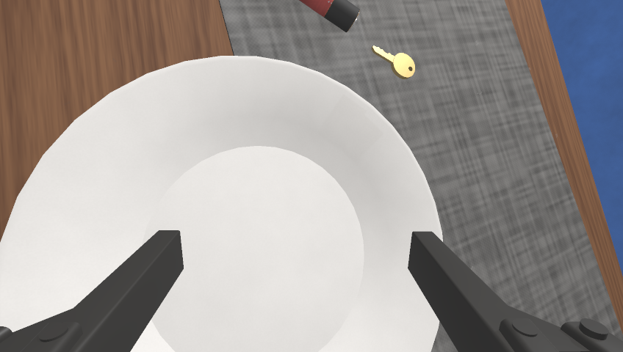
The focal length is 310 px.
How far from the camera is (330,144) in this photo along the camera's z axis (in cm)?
20.6

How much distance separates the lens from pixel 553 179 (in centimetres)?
29.4

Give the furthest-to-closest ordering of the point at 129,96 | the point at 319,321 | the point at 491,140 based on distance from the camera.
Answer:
the point at 491,140 → the point at 319,321 → the point at 129,96

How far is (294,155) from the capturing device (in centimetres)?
20.2

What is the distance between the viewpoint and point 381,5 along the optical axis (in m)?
0.26

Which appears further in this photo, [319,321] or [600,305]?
[600,305]

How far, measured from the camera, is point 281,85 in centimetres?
19.1

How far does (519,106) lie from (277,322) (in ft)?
0.95

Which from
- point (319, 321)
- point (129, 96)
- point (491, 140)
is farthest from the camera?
point (491, 140)

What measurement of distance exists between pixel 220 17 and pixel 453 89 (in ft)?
0.65

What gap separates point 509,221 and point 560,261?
69mm

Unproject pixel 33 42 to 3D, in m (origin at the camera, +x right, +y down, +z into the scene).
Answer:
(-0.150, -0.072, 0.167)

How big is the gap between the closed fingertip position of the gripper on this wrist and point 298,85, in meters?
0.12

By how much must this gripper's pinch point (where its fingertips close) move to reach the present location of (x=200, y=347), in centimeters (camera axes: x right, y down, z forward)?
(-5.3, 6.3, 4.9)

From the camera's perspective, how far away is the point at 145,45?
0.19 m

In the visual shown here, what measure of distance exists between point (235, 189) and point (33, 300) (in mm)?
101

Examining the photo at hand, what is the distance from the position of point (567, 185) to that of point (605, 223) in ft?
0.21

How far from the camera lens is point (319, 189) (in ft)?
0.67

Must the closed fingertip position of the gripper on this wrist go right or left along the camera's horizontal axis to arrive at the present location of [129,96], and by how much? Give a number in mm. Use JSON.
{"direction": "left", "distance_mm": 87}

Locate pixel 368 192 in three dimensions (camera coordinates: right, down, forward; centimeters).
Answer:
(3.9, 1.1, 21.1)

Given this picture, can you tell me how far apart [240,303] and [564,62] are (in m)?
0.71

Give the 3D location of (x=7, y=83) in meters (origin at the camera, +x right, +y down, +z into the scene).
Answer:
(-0.157, -0.048, 0.160)

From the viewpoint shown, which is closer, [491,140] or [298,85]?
[298,85]

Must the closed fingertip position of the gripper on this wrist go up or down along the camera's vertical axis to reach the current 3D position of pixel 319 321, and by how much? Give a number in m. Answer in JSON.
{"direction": "down", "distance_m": 0.061}

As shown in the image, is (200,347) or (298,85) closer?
(200,347)

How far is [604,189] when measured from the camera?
546mm

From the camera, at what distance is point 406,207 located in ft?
0.69
